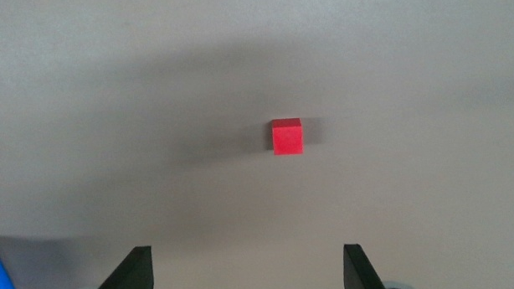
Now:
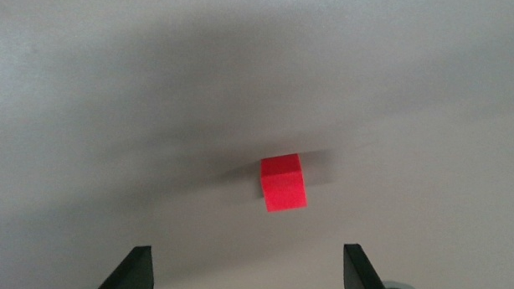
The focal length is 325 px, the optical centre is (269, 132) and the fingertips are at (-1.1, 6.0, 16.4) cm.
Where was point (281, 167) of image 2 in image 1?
[287, 123]
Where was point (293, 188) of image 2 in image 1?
[295, 138]
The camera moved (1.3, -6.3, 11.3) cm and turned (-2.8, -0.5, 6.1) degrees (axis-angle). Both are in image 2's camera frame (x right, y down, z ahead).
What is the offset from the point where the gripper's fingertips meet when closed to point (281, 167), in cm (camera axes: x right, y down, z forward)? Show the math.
Same point in image 1: (287, 123)
Lens distortion: small
Without the rotation = (287, 123) rotated by (2.8, 0.5, -6.1) degrees = (288, 105)
Shift in y = 105 - 167 = -62 px
Pixels from centre = 105 - 132 = -27 px
Depth = (focal length * move down - pixels from centre * move ahead) / shift = (325 * (-6.3) - (-27) * 11.3) / (-62) = (-2047.5 - (-305.1)) / (-62) = -1742.4 / (-62) = 28.1 cm
Right of the camera = (x - centre x) * depth / focal length = (281 - 269) * 28.1 / 325 = 1.0 cm
Down from the camera = (y - centre y) * depth / focal length = (167 - 132) * 28.1 / 325 = 3.0 cm
Offset = (right, down, depth) - fingertips = (1.0, 3.0, 28.1) - (-1.1, 6.0, 16.4) = (2.1, -3.0, 11.7) cm
Would closing now pinch that exact spot? no
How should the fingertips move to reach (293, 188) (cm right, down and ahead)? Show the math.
Same point in image 1: (295, 138)
Lens distortion: small
Without the rotation = (295, 138) rotated by (2.8, 0.5, -6.1) degrees = (298, 119)
Shift in y = 119 - 188 = -69 px
Pixels from centre = 119 - 132 = -13 px
Depth = (focal length * move down - pixels from centre * move ahead) / shift = (325 * (-6.3) - (-13) * 11.3) / (-69) = (-2047.5 - (-146.9)) / (-69) = -1900.6 / (-69) = 27.5 cm
Right of the camera = (x - centre x) * depth / focal length = (293 - 269) * 27.5 / 325 = 2.0 cm
Down from the camera = (y - centre y) * depth / focal length = (188 - 132) * 27.5 / 325 = 4.7 cm
Offset = (right, down, depth) - fingertips = (2.0, 4.7, 27.5) - (-1.1, 6.0, 16.4) = (3.1, -1.3, 11.1) cm
Would closing now pinch that exact spot? no
